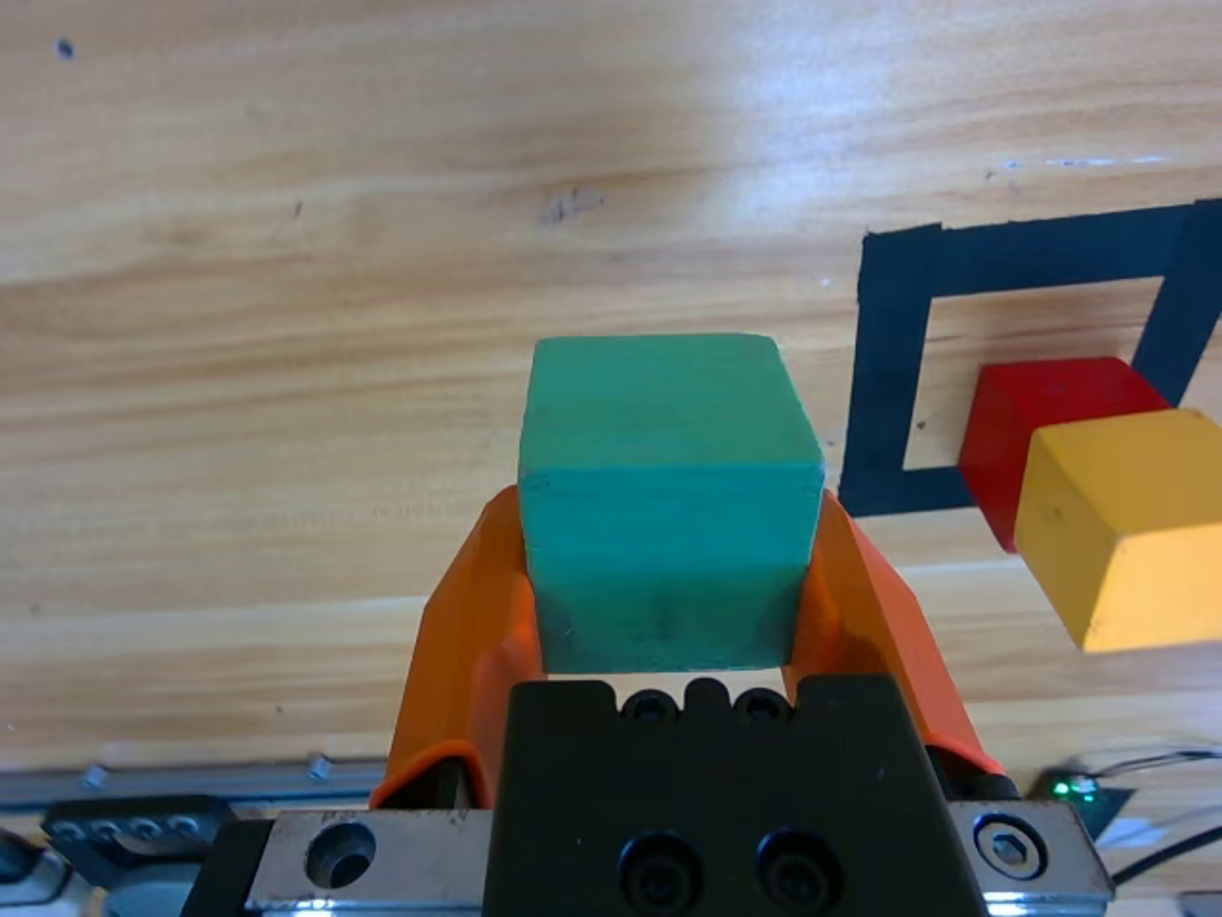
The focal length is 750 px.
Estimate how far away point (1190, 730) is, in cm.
34.2
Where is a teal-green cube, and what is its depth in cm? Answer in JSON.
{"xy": [667, 493], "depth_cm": 10.0}
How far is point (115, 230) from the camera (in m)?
0.200
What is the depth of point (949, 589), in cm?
28.3
